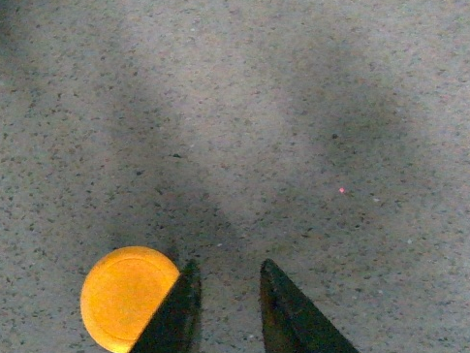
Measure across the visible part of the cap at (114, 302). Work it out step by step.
Physical size ≈ 4.0 cm
Edge pixels: (92, 336), (152, 248)
Size in pixels = √((152 − 92)² + (336 − 248)²) = 107 px
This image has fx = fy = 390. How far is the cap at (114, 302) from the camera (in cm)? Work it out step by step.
Distance from the camera = focal length × physical size / size in pixels = 390 × 4.0 / 107 = 14.6 cm
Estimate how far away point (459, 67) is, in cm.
26.7
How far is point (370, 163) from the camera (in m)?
0.239
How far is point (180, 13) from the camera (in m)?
0.275
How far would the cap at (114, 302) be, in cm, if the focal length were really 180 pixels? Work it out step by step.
Distance from the camera = focal length × physical size / size in pixels = 180 × 4.0 / 107 = 6.7 cm
